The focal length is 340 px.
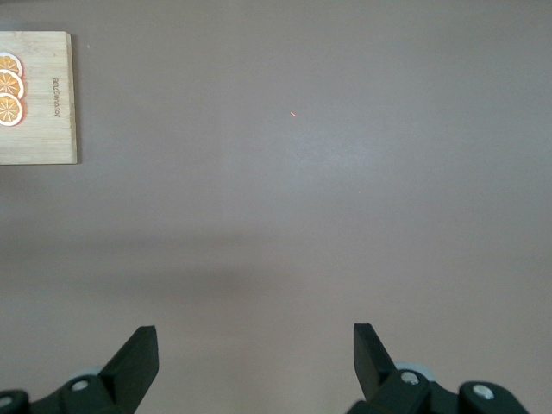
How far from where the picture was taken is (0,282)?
0.646 meters

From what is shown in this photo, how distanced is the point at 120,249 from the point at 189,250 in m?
0.134

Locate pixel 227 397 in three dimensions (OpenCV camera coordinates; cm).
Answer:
(-10.3, 38.1, 66.8)

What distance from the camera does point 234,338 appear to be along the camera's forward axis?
659mm

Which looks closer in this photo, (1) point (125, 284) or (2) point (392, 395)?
(2) point (392, 395)

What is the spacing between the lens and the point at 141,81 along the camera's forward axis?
2.035 feet

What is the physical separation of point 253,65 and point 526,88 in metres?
0.519

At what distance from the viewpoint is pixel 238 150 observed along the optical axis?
632 millimetres

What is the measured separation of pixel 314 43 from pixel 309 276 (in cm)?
44.0

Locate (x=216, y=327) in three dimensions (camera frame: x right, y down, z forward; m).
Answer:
(-0.123, 0.235, 0.657)

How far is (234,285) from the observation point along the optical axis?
25.64 inches

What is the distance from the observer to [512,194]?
2.104 feet

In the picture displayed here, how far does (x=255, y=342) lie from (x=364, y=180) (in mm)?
383

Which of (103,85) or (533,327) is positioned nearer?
(103,85)

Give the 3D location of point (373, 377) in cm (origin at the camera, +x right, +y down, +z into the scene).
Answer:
(3.4, 6.1, 11.9)

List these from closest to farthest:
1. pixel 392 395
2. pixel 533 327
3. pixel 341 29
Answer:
pixel 392 395, pixel 341 29, pixel 533 327

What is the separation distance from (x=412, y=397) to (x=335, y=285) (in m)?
0.571

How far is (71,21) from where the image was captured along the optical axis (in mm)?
611

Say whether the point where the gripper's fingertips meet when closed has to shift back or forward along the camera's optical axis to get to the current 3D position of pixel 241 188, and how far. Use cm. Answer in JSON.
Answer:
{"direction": "forward", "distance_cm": 47.3}

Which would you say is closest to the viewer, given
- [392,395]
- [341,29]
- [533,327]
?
[392,395]

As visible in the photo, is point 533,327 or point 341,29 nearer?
point 341,29

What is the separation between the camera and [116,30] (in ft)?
2.010

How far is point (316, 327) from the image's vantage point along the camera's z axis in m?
0.659

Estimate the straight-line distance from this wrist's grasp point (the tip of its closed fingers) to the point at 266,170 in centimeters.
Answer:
48.9

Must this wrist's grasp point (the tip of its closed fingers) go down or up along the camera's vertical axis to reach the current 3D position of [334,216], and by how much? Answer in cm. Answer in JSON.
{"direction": "up", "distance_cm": 4.3}

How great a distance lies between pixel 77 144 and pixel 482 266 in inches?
32.18

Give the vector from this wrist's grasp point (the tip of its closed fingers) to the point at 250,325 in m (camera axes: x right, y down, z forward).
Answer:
(-0.044, 0.172, 0.494)
